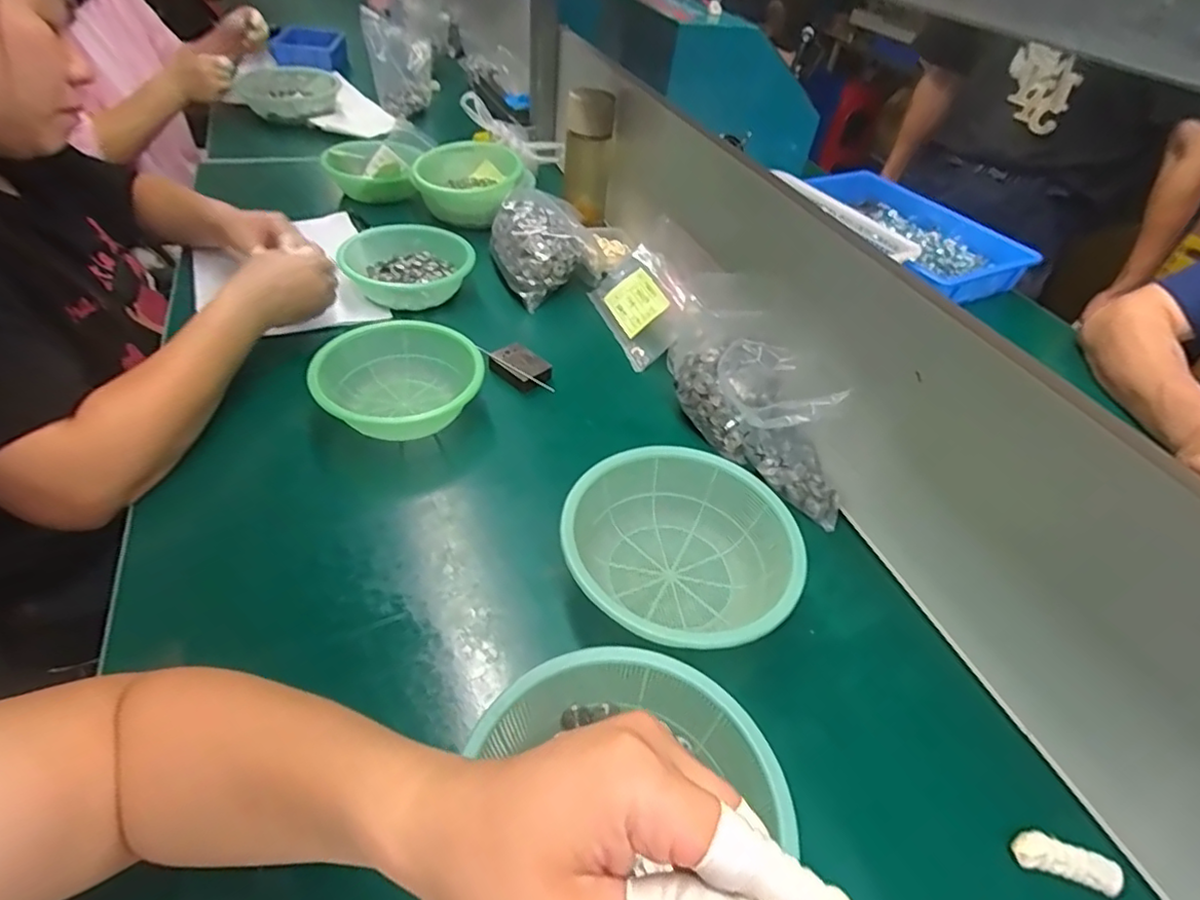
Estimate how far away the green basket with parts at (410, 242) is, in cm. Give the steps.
Edges: (334, 259), (475, 259)
Actual size ≈ 18.4 cm
Size in the image = 475 - 334 = 141 px
Focal length ≈ 610 px
Depth = focal length * actual size / size in the image = 610 * 18.4 / 141 = 79.6 cm
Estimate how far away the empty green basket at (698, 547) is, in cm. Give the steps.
Edges: (562, 547), (806, 547)
Actual size ≈ 20.0 cm
Size in the image = 806 - 562 = 244 px
Depth = focal length * actual size / size in the image = 610 * 20.0 / 244 = 50.0 cm
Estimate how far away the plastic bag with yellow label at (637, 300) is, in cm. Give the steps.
Edges: (618, 265), (669, 347)
Actual size ≈ 12.3 cm
Size in the image = sqrt((669 - 618)^2 + (347 - 265)^2) = 97 px
Depth = focal length * actual size / size in the image = 610 * 12.3 / 97 = 77.4 cm
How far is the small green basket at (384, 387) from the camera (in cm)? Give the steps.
Edges: (306, 378), (484, 378)
Actual size ≈ 18.3 cm
Size in the image = 484 - 306 = 178 px
Depth = focal length * actual size / size in the image = 610 * 18.3 / 178 = 62.7 cm
